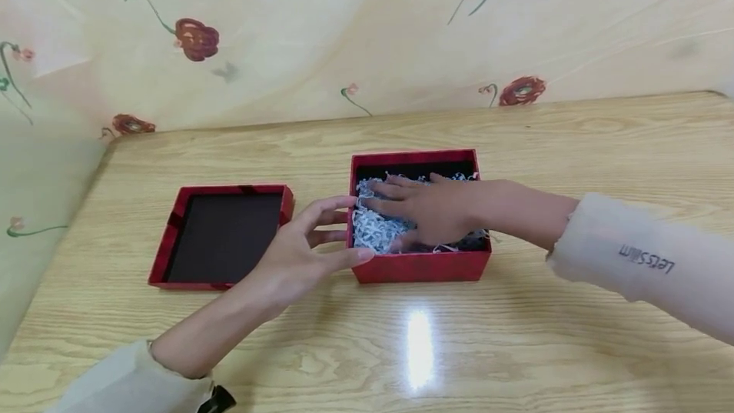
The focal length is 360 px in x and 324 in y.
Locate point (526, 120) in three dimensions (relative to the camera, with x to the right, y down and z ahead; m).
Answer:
(0.246, -0.147, 0.553)

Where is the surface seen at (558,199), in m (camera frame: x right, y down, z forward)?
(0.146, -0.006, 0.269)

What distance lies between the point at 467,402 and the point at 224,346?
9.62 inches

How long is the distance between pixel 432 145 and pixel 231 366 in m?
0.415

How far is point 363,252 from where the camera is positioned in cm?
35.6

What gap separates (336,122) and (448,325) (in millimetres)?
400

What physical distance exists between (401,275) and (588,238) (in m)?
0.209

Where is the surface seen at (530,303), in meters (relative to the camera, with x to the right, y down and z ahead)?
(0.188, 0.124, 0.404)

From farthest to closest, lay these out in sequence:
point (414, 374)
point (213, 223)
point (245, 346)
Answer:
point (213, 223) → point (245, 346) → point (414, 374)

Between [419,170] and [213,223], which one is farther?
[213,223]

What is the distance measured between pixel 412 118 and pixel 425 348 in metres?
0.389

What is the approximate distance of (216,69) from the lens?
1.753ft

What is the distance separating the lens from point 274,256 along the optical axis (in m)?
0.320

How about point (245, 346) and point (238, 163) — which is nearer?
point (245, 346)

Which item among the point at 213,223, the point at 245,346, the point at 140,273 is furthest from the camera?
the point at 213,223

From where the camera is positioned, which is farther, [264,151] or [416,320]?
[264,151]

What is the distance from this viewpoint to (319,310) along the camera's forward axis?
1.428 feet

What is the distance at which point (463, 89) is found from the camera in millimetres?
561

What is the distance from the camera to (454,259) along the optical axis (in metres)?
0.358

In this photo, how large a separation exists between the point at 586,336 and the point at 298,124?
0.530 m

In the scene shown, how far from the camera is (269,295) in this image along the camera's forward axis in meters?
0.302

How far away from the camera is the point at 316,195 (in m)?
0.523

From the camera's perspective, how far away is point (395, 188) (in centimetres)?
41.2
